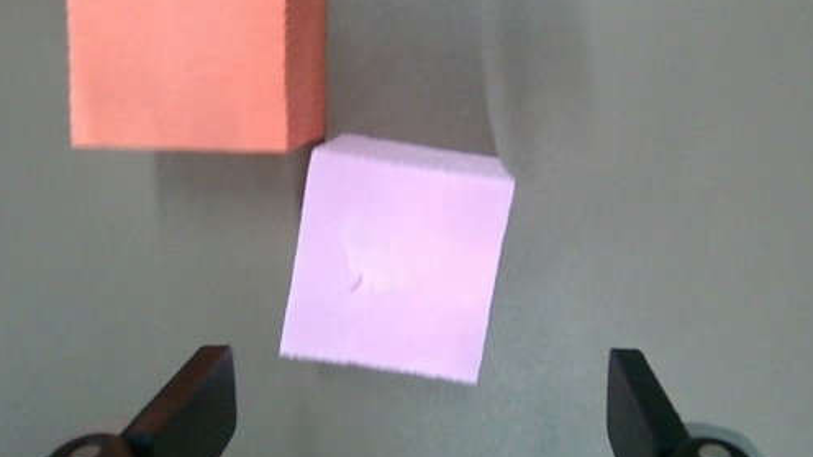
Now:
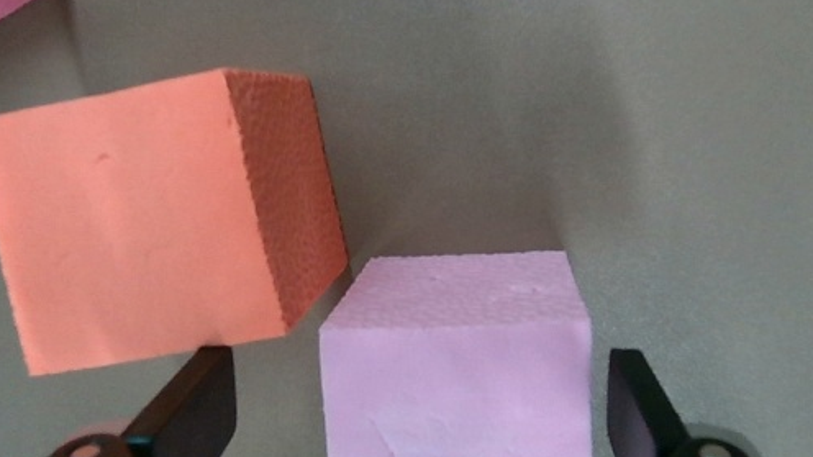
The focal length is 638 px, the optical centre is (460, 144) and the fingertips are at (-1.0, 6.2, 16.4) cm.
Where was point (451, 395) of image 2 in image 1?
[400, 219]
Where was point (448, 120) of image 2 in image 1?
[430, 36]
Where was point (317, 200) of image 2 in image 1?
[316, 72]
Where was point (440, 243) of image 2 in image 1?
[401, 133]
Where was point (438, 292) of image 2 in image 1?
[400, 155]
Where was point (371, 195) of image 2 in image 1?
[354, 83]
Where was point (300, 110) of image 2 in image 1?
out of view
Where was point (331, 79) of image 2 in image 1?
out of view
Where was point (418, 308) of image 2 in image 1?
[387, 154]
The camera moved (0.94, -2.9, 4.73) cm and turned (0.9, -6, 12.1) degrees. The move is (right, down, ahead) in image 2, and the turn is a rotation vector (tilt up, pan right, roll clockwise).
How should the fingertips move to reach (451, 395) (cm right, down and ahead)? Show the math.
Same point in image 1: (400, 219)
Lens distortion: small
Corrected for the turn = (400, 219) rotated by (-0.9, 6, -12.1) degrees = (485, 233)
Parallax in y = 233 - 395 = -162 px
Pixels from centre = 233 - 144 = 89 px
Depth = (focal length * move down - pixels from centre * move ahead) / parallax = (638 * (-2.9) - 89 * 4.73) / (-162) = (-1850.2 - 420.97) / (-162) = -2271.17 / (-162) = 14.0 cm
Right of the camera = (x - centre x) * depth / focal length = (451 - 460) * 14.0 / 638 = -0.2 cm
Down from the camera = (y - centre y) * depth / focal length = (395 - 144) * 14.0 / 638 = 5.5 cm
From the fingertips = (right, down, depth) - fingertips = (-0.2, 5.5, 14.0) - (-1.0, 6.2, 16.4) = (0.8, -0.7, -2.4) cm
Between the fingers? yes
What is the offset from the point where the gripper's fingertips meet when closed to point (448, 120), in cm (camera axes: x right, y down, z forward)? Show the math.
Same point in image 1: (430, 36)
Lens distortion: small
Corrected for the turn = (430, 36) rotated by (-0.9, 6, -12.1) degrees = (476, 48)
Parallax in y = 48 - 120 = -72 px
Pixels from centre = 48 - 144 = -96 px
Depth = (focal length * move down - pixels from centre * move ahead) / parallax = (638 * (-2.9) - (-96) * 4.73) / (-72) = (-1850.2 - (-454.08)) / (-72) = -1396.12 / (-72) = 19.4 cm
Right of the camera = (x - centre x) * depth / focal length = (448 - 460) * 19.4 / 638 = -0.4 cm
Down from the camera = (y - centre y) * depth / focal length = (120 - 144) * 19.4 / 638 = -0.7 cm
From the fingertips = (right, down, depth) - fingertips = (-0.4, -0.7, 19.4) - (-1.0, 6.2, 16.4) = (0.6, -6.9, 3.0) cm
Between the fingers? no
